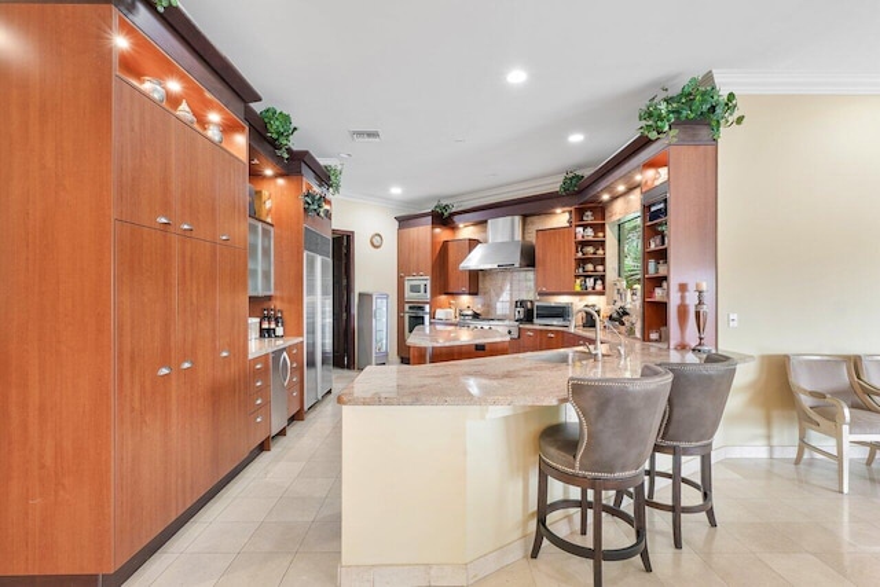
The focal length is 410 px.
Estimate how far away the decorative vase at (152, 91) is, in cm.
217.2
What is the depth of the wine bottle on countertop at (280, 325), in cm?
416.0
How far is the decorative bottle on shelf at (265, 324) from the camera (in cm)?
407.8
